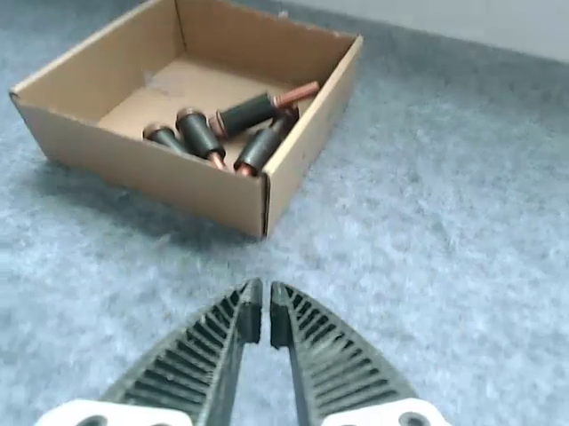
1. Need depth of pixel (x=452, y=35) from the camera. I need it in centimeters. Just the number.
38.6
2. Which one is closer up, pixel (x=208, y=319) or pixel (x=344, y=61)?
pixel (x=208, y=319)
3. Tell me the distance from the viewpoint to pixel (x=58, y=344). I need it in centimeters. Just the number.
17.6
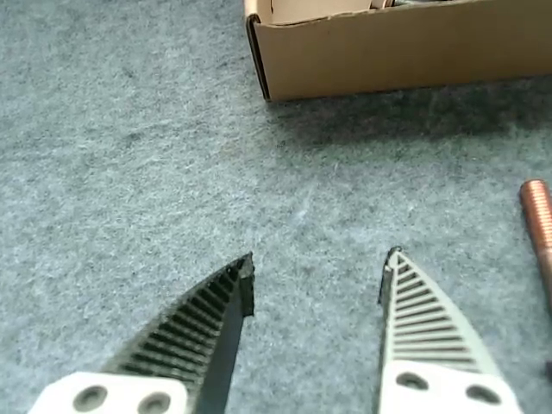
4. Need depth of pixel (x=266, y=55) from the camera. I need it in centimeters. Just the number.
15.2
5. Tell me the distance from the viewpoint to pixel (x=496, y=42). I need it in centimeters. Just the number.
15.0
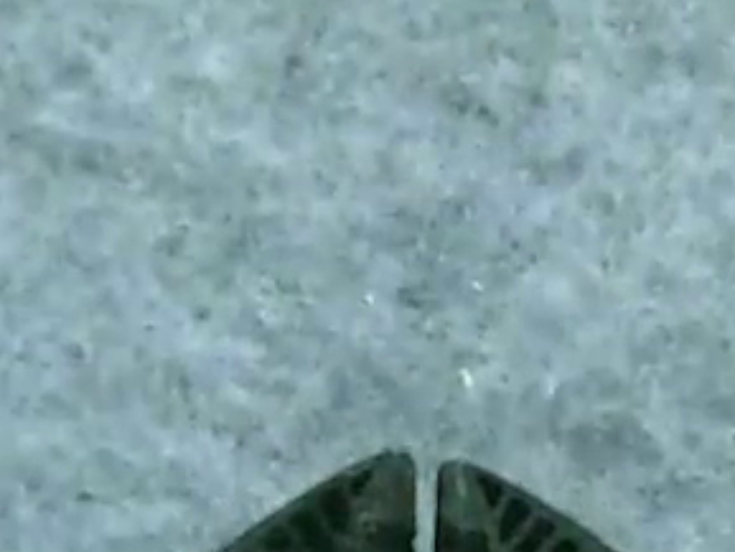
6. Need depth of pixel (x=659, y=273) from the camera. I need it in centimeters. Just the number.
13.6
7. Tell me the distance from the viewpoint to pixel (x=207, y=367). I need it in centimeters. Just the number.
13.9
